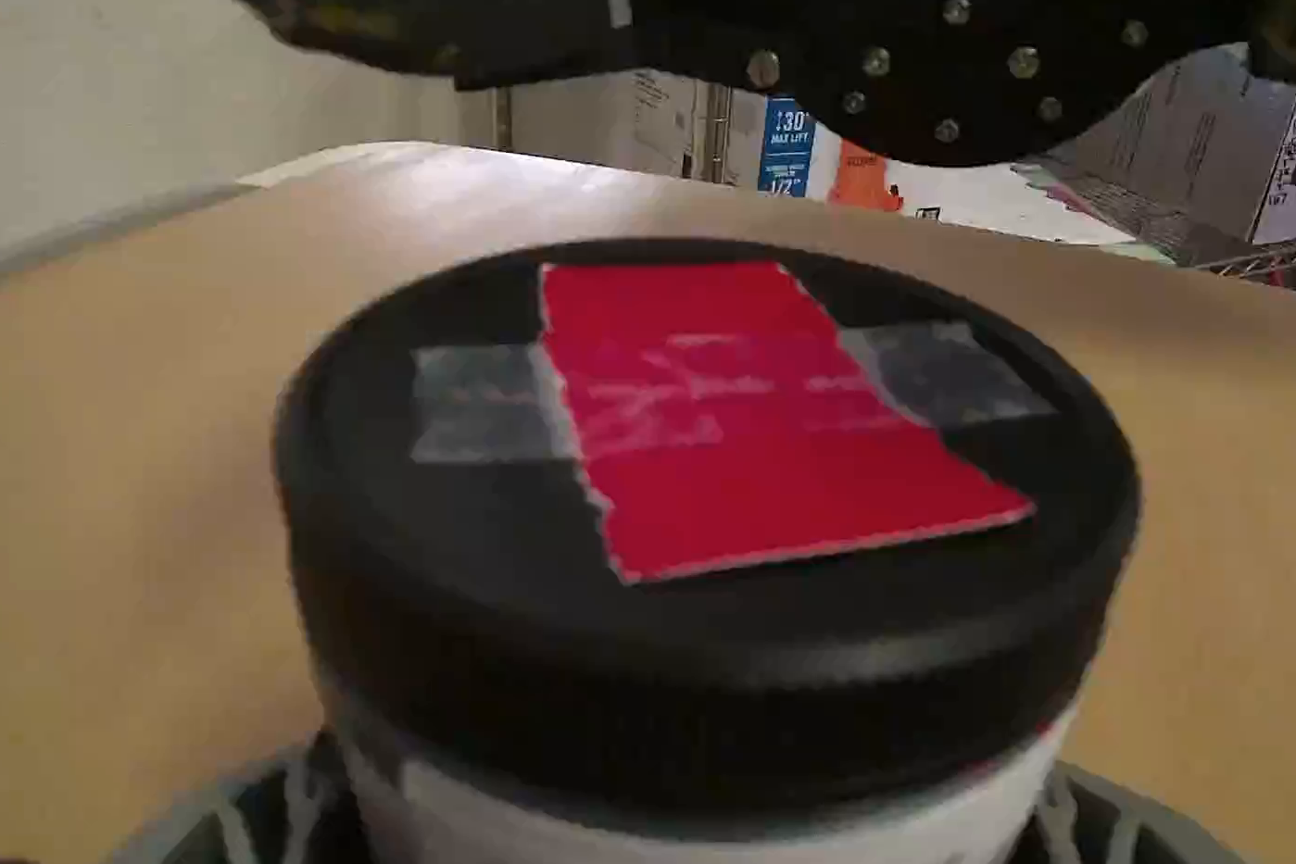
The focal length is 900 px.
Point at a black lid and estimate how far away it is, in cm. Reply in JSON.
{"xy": [464, 600], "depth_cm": 5.6}
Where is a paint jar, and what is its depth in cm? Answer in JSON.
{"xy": [695, 830], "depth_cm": 6.1}
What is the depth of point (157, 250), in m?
0.31
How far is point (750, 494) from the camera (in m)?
0.07
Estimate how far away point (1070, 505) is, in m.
0.07
